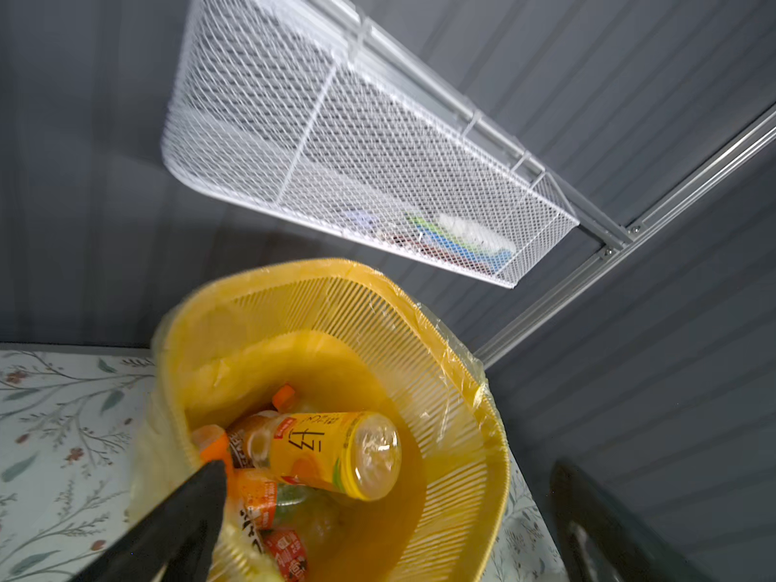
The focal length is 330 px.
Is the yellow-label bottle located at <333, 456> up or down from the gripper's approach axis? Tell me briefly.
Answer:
You'd move down.
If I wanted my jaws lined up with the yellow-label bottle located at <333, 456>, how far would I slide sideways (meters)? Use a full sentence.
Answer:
For the fingers to line up with the yellow-label bottle located at <333, 456>, the hand should shift 0.045m left.
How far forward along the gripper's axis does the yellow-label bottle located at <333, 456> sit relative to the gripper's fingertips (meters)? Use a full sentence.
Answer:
Ignoring sideways offset, the yellow-label bottle located at <333, 456> is ahead of the fingertips along the approach axis by 0.140m.
